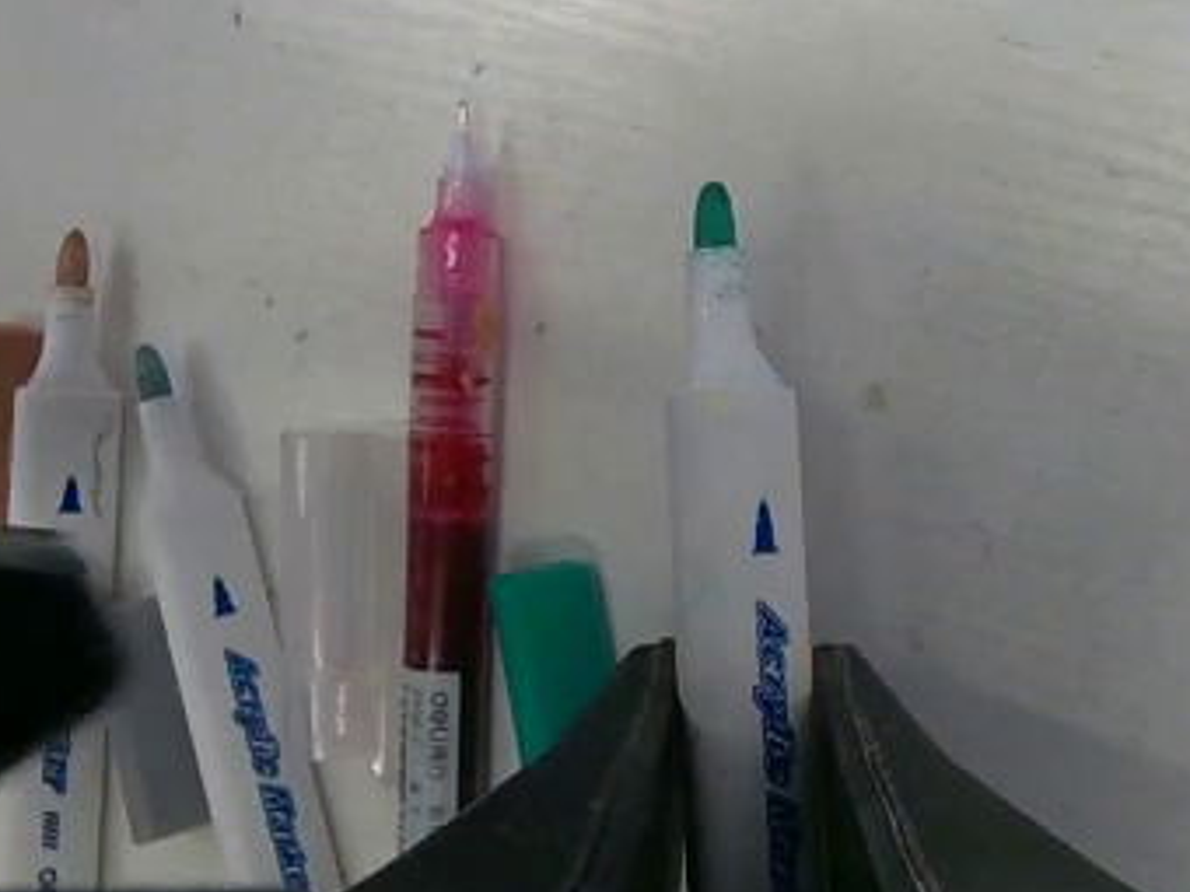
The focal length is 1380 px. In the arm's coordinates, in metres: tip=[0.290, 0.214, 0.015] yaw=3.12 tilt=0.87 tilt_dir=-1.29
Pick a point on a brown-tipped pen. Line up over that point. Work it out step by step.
Brown-tipped pen: pixel (68, 439)
Where the gripper would land: (759, 613)
Error right in the picture ~ -0.091 m
Error up in the picture ~ 0.019 m
Picture right, in the arm's axes = (cos(yaw), sin(yaw)) = (cos(3.12), sin(3.12)) = (-1.000, 0.022)
Picture up, in the arm's axes = (-sin(yaw), cos(yaw)) = (-0.022, -1.000)
Move = error right * picture right + error up * picture up = -0.091 * (-1.000, 0.022) + 0.019 * (-0.022, -1.000) = (0.091, -0.021) m
Target = tip + move = (0.290, 0.214) + (0.091, -0.021) = (0.381, 0.193) m
Distance to move = sqrt(0.091**2 + (-0.021)**2) = 0.093 m
Already lined up (within 0.02 m)? 0.093 >= 0.02, so no
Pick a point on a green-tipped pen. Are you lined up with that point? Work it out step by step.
Green-tipped pen: pixel (736, 400)
Where the gripper would land: (759, 613)
Error right in the picture ~ 0.005 m
Error up in the picture ~ 0.024 m
Picture right, in the arm's axes = (cos(yaw), sin(yaw)) = (cos(3.12), sin(3.12)) = (-1.000, 0.022)
Picture up, in the arm's axes = (-sin(yaw), cos(yaw)) = (-0.022, -1.000)
Move = error right * picture right + error up * picture up = 0.005 * (-1.000, 0.022) + 0.024 * (-0.022, -1.000) = (-0.006, -0.024) m
Target = tip + move = (0.290, 0.214) + (-0.006, -0.024) = (0.284, 0.190) m
Distance to move = sqrt((-0.006)**2 + (-0.024)**2) = 0.025 m
Lined up (within 0.02 m)? 0.025 >= 0.02, so no
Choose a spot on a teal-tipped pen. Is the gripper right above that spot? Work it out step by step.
Teal-tipped pen: pixel (211, 610)
Where the gripper would land: (759, 613)
Error right in the picture ~ -0.072 m
Error up in the picture ~ -0.003 m
Picture right, in the arm's axes = (cos(yaw), sin(yaw)) = (cos(3.12), sin(3.12)) = (-1.000, 0.022)
Picture up, in the arm's axes = (-sin(yaw), cos(yaw)) = (-0.022, -1.000)
Move = error right * picture right + error up * picture up = -0.072 * (-1.000, 0.022) + (-0.003) * (-0.022, -1.000) = (0.072, 0.001) m
Target = tip + move = (0.290, 0.214) + (0.072, 0.001) = (0.362, 0.215) m
Distance to move = sqrt(0.072**2 + 0.001**2) = 0.072 m
Lined up (within 0.02 m)? 0.072 >= 0.02, so no
